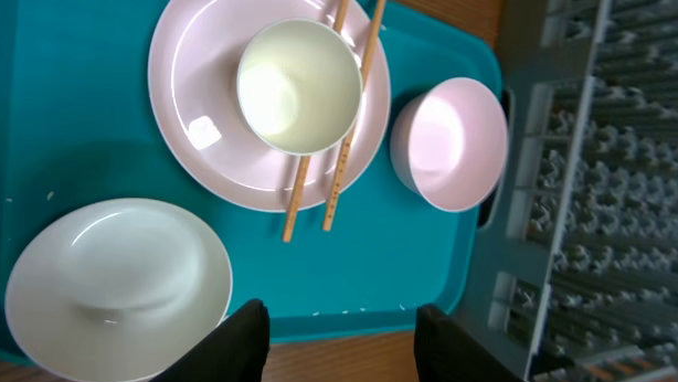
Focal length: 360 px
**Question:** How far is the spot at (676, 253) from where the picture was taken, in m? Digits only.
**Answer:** 0.573

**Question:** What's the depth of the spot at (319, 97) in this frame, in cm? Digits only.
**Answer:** 26.9

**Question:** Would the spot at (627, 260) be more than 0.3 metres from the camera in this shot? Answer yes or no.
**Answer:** Yes.

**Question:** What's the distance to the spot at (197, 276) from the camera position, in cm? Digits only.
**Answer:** 27.2

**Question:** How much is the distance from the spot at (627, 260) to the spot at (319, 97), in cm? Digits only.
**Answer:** 53.1

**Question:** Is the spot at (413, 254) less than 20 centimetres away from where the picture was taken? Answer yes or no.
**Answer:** No.

